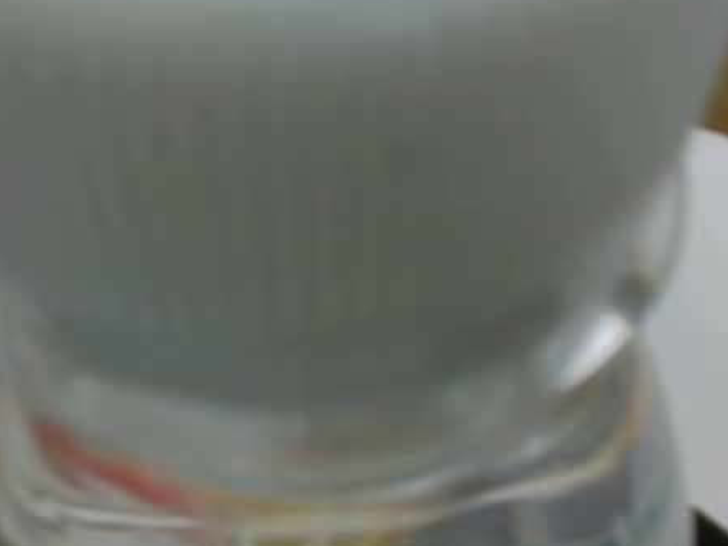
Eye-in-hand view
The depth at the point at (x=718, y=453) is 33.1 cm.
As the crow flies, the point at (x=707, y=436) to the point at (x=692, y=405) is 1.3 cm.
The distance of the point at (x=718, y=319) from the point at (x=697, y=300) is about 1.1 cm.
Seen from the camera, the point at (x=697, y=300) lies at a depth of 38.4 cm.
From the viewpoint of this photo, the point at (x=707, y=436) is 33.6 cm away.
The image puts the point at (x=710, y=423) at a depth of 34.0 cm.
